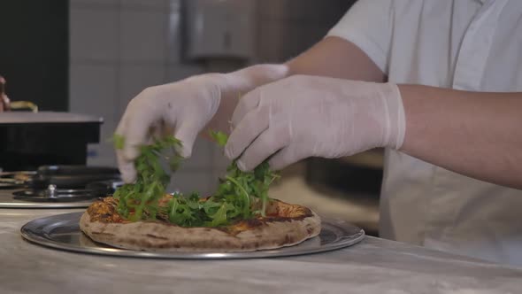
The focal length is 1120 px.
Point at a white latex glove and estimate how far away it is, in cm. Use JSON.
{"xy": [315, 119], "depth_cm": 132.4}
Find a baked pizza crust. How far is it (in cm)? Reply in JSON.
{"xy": [202, 238], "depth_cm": 114.2}
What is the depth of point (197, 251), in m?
1.13
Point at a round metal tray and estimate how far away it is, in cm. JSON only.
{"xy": [79, 242], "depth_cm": 118.8}
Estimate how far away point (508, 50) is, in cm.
158.2
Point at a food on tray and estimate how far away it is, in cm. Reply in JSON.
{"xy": [196, 213], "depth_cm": 124.1}
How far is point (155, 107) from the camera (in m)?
1.32
